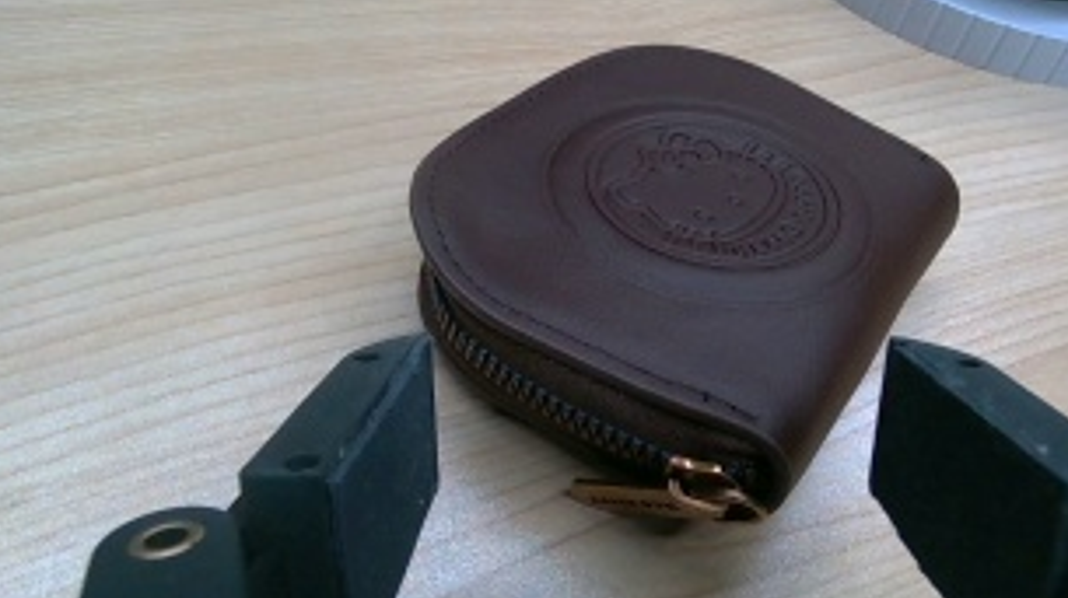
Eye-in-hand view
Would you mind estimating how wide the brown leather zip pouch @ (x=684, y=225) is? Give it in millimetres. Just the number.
83

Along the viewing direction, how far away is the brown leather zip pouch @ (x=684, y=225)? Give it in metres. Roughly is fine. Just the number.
0.13

